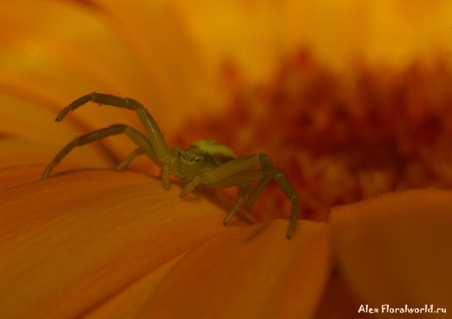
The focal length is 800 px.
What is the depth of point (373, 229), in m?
0.035
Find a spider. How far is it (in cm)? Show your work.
Position in the image: (188, 160)
Edges: (59, 113), (299, 198)
Apparent span = √((299 − 59)² + (198 − 113)²) = 255 px
Physical span ≈ 1.5 cm
Depth = focal length × physical span / apparent span = 800 × 1.5 / 255 = 4.7 cm
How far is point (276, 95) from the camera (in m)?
0.054
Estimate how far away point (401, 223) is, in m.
0.034
